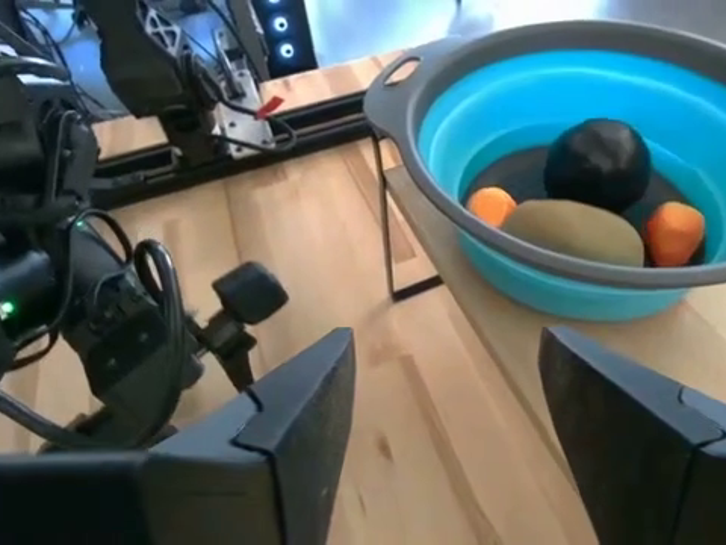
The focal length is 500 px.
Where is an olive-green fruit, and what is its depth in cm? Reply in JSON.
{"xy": [577, 229], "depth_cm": 23.2}
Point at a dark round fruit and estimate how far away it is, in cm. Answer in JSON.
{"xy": [598, 161], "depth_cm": 26.3}
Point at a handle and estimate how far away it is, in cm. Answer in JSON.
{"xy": [389, 96], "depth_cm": 25.5}
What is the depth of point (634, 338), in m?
0.250
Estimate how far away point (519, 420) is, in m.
0.377
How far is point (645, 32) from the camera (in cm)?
28.6
